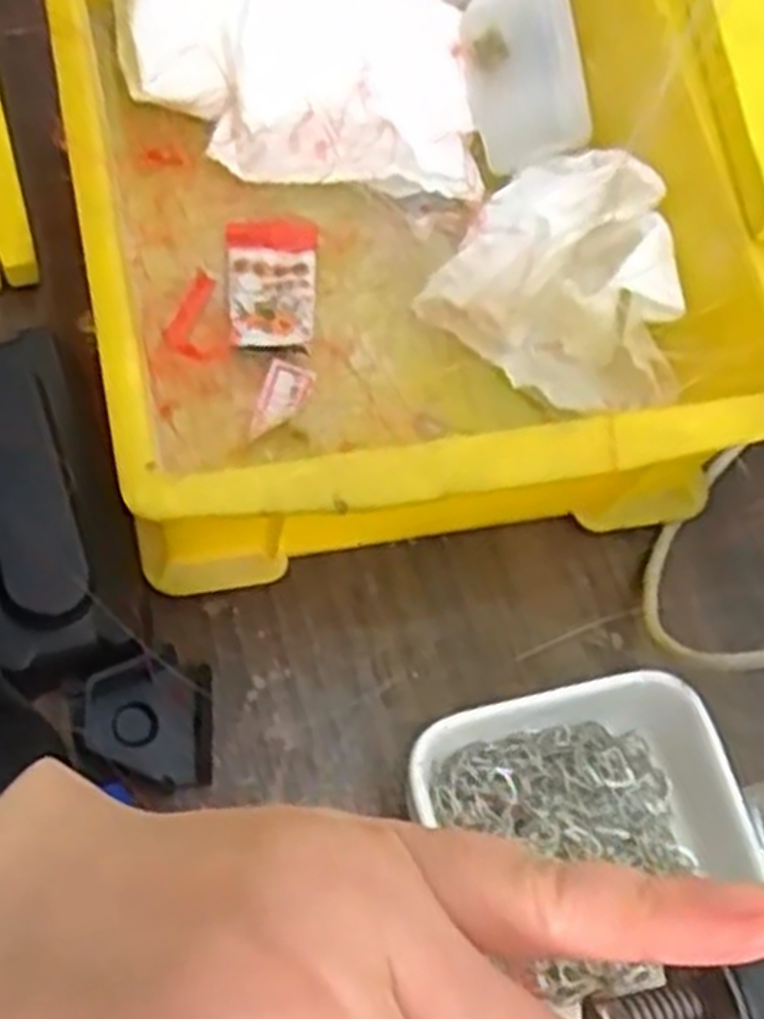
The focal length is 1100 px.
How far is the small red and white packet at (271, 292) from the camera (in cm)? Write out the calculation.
Endpoints: (271, 219), (271, 350)
True span ≈ 4.2 cm
Span in the image = 350 - 219 = 131 px
Distance from the camera = focal length * true span / span in the image = 1100 * 4.2 / 131 = 35.3 cm
